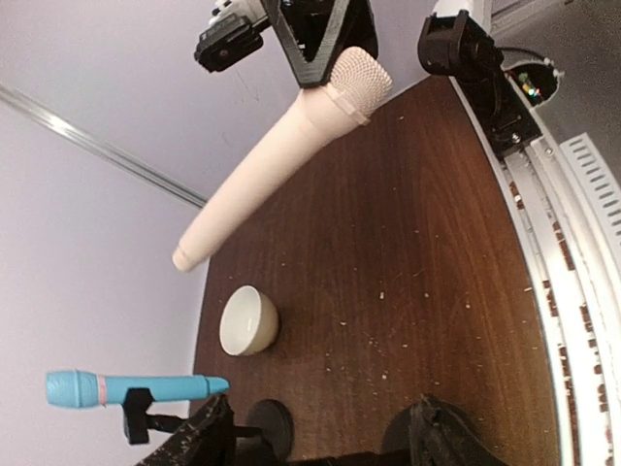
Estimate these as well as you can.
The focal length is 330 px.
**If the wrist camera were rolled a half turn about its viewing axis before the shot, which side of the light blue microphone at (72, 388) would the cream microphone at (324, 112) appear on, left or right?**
Left.

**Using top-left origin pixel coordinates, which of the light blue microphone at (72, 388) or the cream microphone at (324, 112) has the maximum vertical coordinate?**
The light blue microphone.

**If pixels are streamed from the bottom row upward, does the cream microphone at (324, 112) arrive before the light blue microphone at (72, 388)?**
No.

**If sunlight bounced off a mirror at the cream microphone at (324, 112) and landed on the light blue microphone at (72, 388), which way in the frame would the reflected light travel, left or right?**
Left.

